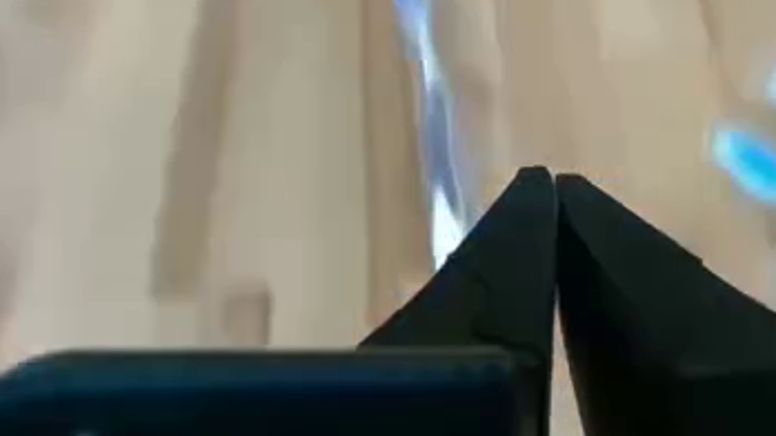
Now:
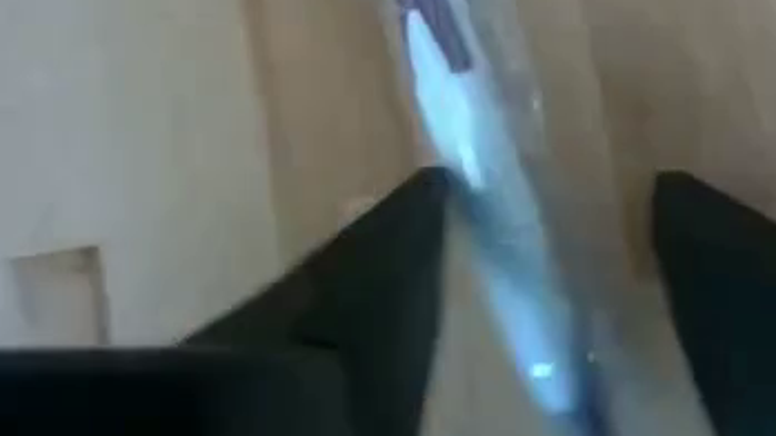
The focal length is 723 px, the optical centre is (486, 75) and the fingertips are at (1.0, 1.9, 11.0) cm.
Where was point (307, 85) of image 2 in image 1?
[389, 226]
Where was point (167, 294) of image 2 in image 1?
[307, 314]
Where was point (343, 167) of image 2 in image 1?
[399, 259]
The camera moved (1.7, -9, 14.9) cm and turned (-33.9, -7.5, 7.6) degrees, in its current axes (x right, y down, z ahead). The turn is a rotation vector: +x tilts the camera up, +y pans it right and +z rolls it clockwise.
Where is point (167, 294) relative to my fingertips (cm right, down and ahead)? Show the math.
Same point in image 1: (307, 314)
Lens distortion: small
With the camera's turn undone = (307, 314) rotated by (33.9, 7.5, -7.6) degrees = (413, -112)
Disparity in y = -112 − 294 = -406 px
Pixels from centre = -112 − 75 = -187 px
Depth = (focal length × move down − pixels from centre × move ahead) / disparity = (723 × (-9) − (-187) × 14.9) / (-406) = (-6507 − (-2786.3)) / (-406) = -3720.7 / (-406) = 9.2 cm
Right of the camera = (x − centre x) × depth / focal length = (167 − 486) × 9.2 / 723 = -4.1 cm
Down from the camera = (y − centre y) × depth / focal length = (294 − 75) × 9.2 / 723 = 2.8 cm
Offset = (right, down, depth) − fingertips = (-4.1, 2.8, 9.2) − (1.0, 1.9, 11.0) = (-5.1, 0.9, -1.8) cm
Is that point where the fingertips would close? no
